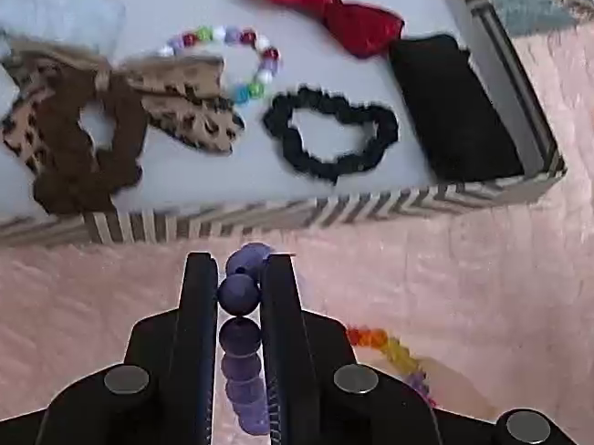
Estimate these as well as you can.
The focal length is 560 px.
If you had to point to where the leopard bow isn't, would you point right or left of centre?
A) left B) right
B
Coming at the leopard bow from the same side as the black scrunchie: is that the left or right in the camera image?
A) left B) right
B
